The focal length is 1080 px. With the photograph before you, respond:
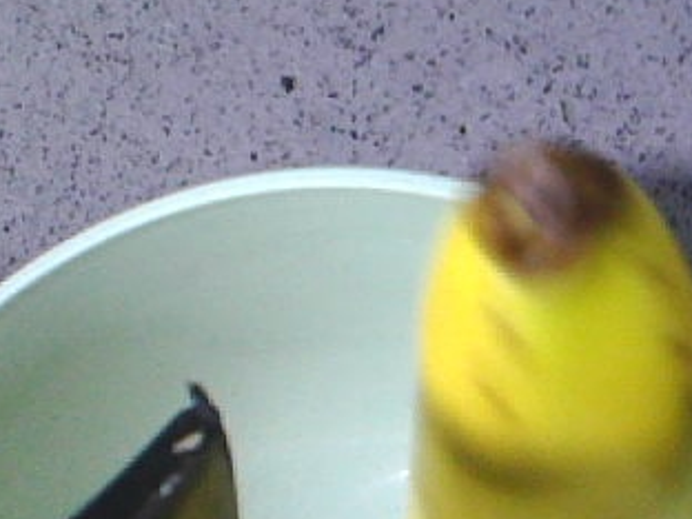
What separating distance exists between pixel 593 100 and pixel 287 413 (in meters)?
0.105

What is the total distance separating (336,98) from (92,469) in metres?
0.115

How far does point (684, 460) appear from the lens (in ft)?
0.396

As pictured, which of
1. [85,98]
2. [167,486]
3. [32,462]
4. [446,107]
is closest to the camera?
[167,486]

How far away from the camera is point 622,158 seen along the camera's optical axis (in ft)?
0.824

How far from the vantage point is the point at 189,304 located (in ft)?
0.666

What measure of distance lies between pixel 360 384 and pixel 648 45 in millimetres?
110

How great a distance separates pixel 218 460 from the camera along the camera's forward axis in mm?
109

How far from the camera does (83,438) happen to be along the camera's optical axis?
224 millimetres

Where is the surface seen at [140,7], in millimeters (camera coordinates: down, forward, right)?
(-76, 329, -61)

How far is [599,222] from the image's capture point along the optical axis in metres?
0.120

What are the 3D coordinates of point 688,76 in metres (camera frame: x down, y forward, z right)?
(-0.043, 0.249, 0.081)

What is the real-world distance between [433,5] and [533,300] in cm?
18.1

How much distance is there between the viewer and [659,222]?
0.126 metres

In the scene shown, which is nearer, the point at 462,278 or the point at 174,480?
the point at 174,480

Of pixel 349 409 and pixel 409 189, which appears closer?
pixel 409 189

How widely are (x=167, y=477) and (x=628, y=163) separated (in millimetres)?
177

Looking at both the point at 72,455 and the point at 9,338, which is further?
the point at 72,455

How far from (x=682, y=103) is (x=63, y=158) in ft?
0.586

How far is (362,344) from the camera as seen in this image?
0.680 ft

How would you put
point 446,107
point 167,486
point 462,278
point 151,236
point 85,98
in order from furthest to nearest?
point 85,98
point 446,107
point 151,236
point 462,278
point 167,486

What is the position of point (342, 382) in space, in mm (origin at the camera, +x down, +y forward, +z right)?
(24, 218, 0)

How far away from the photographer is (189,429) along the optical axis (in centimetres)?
11.1
